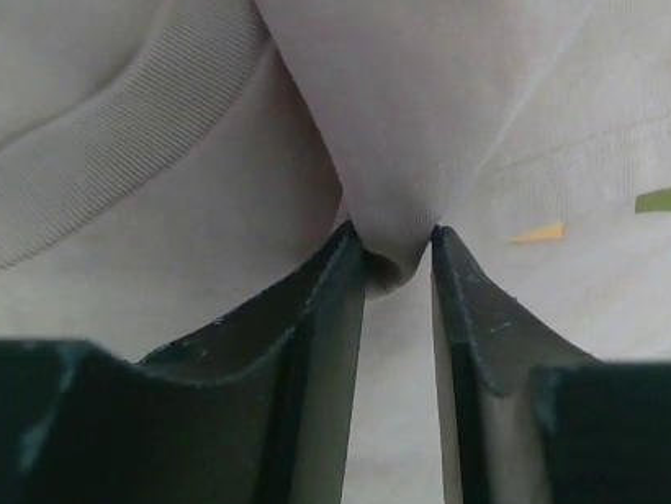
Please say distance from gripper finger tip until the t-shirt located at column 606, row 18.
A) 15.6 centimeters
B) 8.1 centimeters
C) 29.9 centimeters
B
